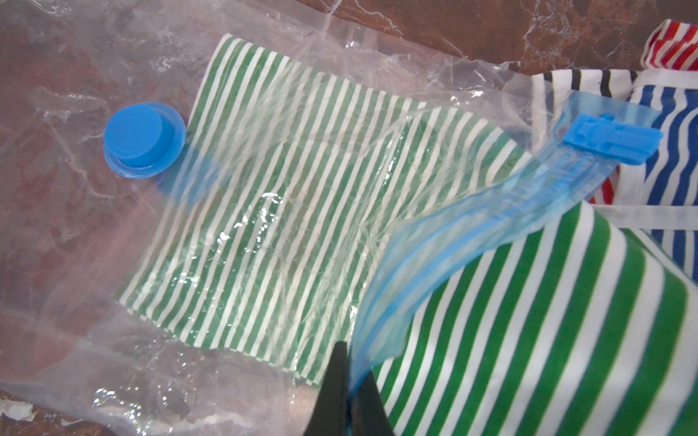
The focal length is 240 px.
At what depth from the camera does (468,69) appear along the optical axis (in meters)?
0.19

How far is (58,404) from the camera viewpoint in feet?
0.53

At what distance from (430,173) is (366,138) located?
0.168 ft

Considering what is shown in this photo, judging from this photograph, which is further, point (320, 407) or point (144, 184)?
point (144, 184)

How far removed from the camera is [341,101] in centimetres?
18.1

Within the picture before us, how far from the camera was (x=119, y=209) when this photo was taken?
0.557 ft

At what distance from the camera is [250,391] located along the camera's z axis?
16.8cm

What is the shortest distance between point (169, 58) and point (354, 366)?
22.4cm

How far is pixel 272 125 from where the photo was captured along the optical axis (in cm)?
17.5

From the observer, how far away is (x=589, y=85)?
0.17m

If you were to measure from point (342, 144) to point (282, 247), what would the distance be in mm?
81

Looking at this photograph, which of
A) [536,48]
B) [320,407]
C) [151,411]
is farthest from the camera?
[536,48]

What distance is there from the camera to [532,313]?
0.10 m

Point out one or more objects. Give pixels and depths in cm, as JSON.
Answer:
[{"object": "vacuum bag", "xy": [75, 245], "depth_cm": 16.7}]

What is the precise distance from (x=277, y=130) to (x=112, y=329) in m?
0.17

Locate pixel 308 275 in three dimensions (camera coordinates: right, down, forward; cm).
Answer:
(-2.7, 3.9, 16.9)

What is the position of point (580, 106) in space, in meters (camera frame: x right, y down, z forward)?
(0.164, -0.072, 0.171)

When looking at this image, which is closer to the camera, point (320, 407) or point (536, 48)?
point (320, 407)
